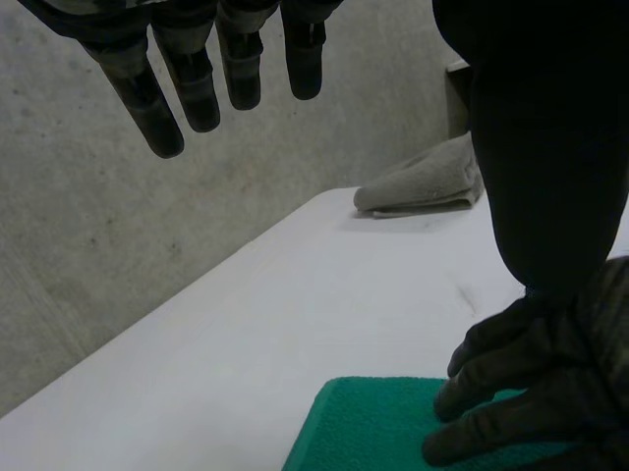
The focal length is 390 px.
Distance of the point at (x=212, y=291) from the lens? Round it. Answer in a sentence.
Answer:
Measured from the camera, the point at (x=212, y=291) is 65cm away.
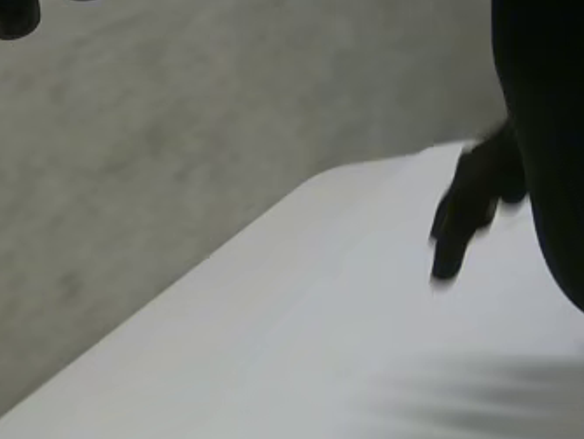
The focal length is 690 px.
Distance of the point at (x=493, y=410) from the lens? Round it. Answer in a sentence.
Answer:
Measured from the camera, the point at (x=493, y=410) is 40cm away.
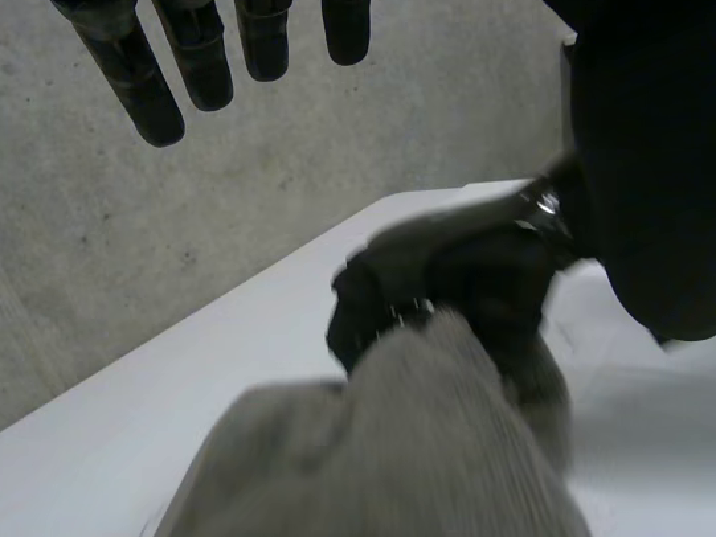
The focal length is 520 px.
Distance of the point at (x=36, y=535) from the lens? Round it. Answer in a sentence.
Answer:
Measured from the camera, the point at (x=36, y=535) is 38cm away.
